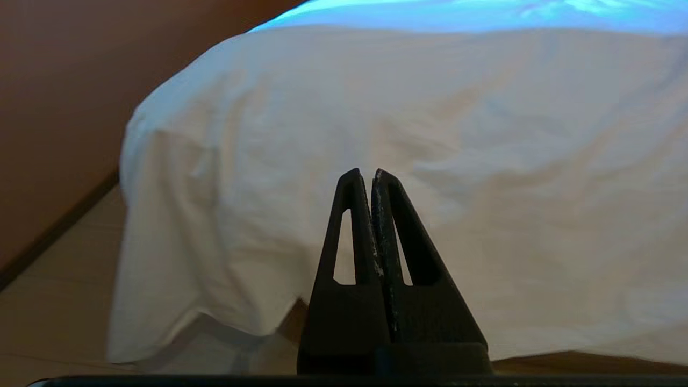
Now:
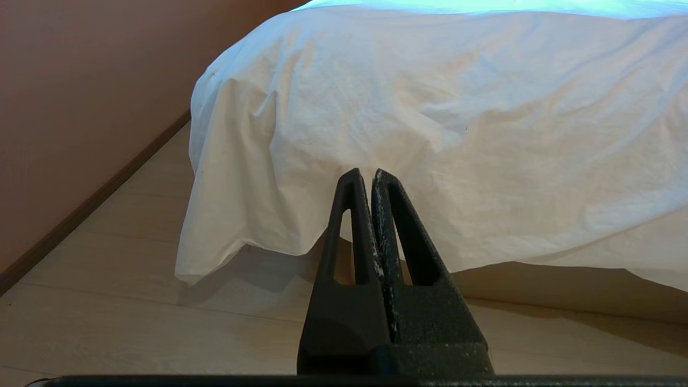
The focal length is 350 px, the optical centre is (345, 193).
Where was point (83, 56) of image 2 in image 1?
[28, 76]
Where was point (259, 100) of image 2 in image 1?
[197, 156]
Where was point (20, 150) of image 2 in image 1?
out of view
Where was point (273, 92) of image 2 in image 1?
[214, 147]
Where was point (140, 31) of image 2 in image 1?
[103, 44]
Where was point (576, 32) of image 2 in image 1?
[605, 57]
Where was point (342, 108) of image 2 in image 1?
[304, 170]
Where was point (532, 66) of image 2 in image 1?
[555, 108]
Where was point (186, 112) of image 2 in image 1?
hidden
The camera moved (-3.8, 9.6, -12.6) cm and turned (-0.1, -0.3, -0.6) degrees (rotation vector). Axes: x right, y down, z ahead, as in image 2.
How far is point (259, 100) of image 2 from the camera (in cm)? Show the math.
Match in image 1: (197, 156)
Lens distortion: small
Corrected for the turn = (197, 156) rotated by (0.1, 0.3, 0.6) degrees = (200, 154)
Disparity in x = 200 − 259 = -59 px
Pixels from centre = 200 − 345 = -145 px
Depth = (focal length × move right − pixels from centre × move ahead) ÷ disparity = (350 × (-3.8) − (-145) × (-12.6)) ÷ (-59) = (-1330 − 1827) ÷ (-59) = -3157 ÷ (-59) = 53.5 cm
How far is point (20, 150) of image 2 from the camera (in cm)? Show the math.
Match in image 1: out of view, so can't triangulate
Depth by eye ≈ 91.0 cm
